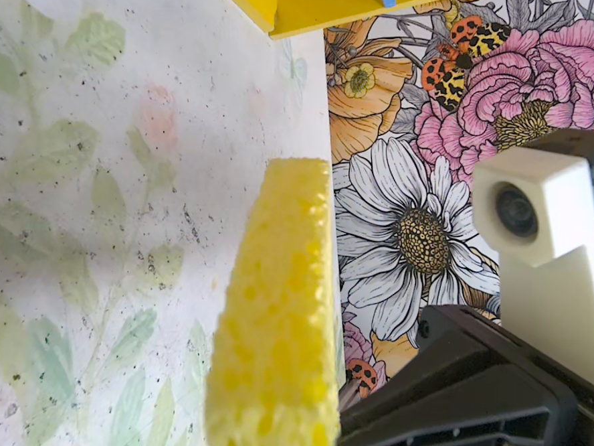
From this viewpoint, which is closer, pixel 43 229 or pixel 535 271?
pixel 535 271

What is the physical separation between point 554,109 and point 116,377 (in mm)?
710

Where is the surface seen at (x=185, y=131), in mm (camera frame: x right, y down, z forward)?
(-84, -65, 331)

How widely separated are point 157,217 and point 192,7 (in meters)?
0.168

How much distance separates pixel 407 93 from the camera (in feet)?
2.536

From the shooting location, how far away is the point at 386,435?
5.79 inches

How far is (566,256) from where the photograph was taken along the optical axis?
15.2 centimetres

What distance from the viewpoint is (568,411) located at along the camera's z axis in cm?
15.4

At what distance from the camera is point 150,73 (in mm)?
296

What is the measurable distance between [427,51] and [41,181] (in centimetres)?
70.0

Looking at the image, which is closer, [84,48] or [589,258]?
[589,258]

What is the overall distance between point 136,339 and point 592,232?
236 mm

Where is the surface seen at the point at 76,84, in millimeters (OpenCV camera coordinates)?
(-119, -70, 237)

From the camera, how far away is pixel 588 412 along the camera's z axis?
157 mm

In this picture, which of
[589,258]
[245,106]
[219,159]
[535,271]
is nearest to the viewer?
[589,258]

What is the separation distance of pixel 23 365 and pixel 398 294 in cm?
64.1

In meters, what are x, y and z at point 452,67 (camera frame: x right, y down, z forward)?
(0.260, -0.246, 0.749)

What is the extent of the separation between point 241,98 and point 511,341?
317 millimetres

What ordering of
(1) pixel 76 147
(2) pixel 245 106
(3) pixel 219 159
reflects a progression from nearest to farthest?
(1) pixel 76 147
(3) pixel 219 159
(2) pixel 245 106

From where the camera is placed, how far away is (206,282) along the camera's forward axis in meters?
0.347

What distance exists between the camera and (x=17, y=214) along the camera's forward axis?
0.660ft

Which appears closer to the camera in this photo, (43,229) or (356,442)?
(356,442)

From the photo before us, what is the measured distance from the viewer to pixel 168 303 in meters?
0.301
